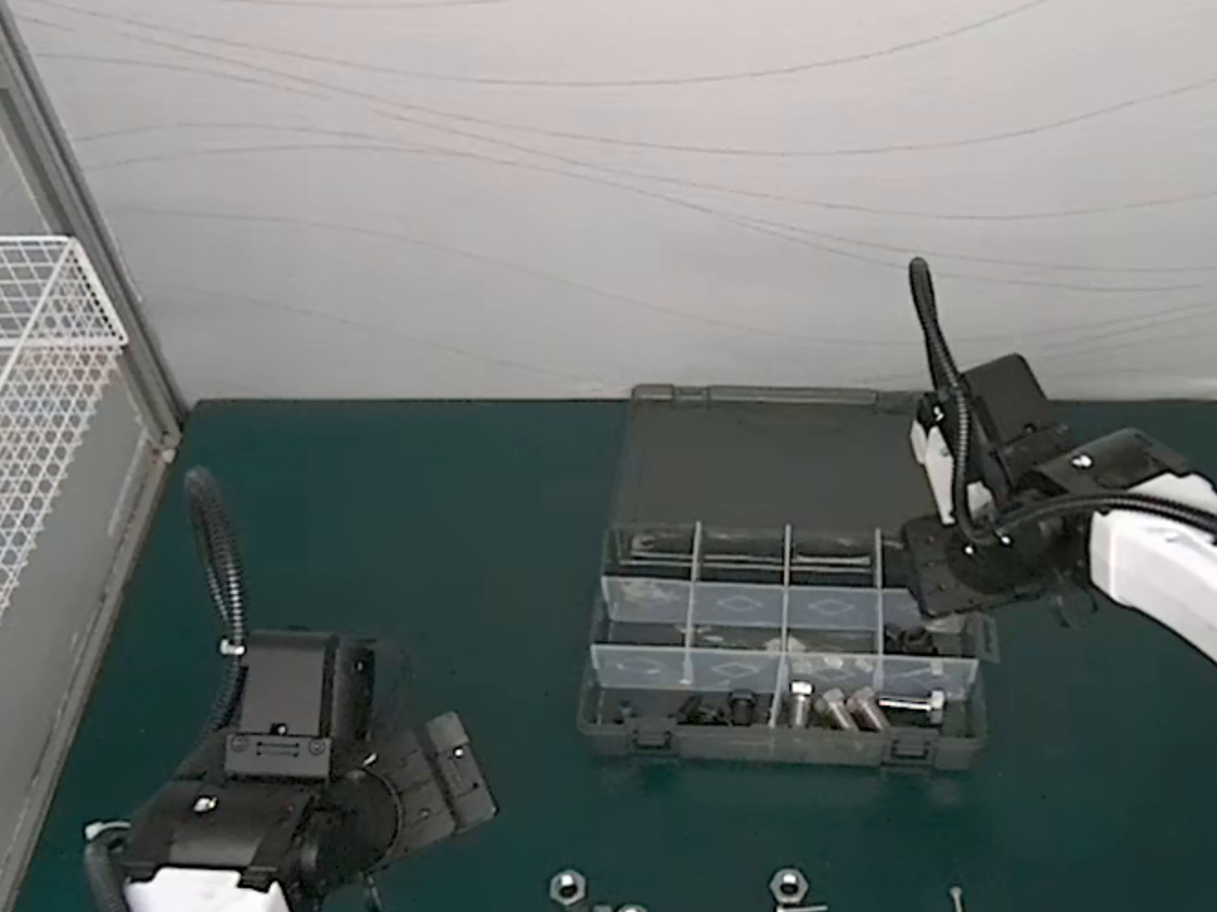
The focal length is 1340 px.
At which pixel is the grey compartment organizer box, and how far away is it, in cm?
(739, 611), 106.1 cm
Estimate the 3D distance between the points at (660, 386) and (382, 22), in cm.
41.1
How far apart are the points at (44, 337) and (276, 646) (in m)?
0.26
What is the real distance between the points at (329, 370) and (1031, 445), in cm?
73.4
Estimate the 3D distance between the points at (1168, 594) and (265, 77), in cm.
77.7
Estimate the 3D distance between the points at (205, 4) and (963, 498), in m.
0.66
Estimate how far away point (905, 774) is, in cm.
101.0
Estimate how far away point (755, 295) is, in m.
1.18
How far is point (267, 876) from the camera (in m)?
0.55
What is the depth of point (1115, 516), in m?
0.67
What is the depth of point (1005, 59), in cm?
101.0
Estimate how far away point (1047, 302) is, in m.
1.20
